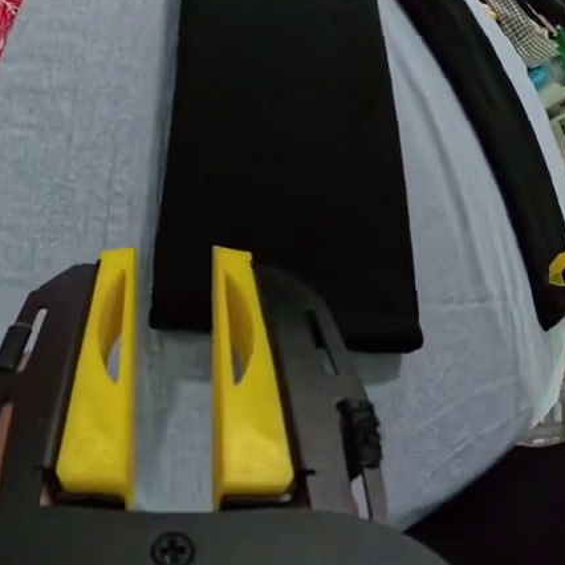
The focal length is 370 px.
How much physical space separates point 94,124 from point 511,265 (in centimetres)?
49.7

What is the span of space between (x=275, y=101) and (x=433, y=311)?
0.23m

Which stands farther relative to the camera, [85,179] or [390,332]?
[390,332]

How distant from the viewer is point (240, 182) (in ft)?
0.79

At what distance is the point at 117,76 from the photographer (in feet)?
0.73

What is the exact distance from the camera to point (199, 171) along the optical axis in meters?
0.23

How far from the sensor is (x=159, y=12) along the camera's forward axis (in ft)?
0.83

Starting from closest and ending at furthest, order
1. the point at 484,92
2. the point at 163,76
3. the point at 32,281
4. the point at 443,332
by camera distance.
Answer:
1. the point at 32,281
2. the point at 163,76
3. the point at 443,332
4. the point at 484,92

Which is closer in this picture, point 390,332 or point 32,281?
point 32,281

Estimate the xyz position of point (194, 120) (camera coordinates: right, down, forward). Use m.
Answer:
(-0.056, -0.110, 0.235)

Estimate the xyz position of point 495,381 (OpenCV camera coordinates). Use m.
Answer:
(0.242, 0.108, 0.391)

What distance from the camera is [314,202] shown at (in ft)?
0.88

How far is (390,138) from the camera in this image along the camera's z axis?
337 millimetres

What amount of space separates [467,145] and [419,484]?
402 millimetres

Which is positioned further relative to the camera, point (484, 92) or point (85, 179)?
point (484, 92)

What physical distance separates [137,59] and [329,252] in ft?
0.66

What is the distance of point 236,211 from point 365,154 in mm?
141

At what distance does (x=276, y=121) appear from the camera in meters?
0.27

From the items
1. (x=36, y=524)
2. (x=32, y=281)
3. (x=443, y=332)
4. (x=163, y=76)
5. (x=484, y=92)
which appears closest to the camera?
(x=36, y=524)

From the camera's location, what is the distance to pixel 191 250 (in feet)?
0.71

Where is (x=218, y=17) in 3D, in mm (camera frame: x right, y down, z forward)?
(-42, -224, 270)

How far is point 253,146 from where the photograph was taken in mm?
254

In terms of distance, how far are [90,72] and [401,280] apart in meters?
0.28
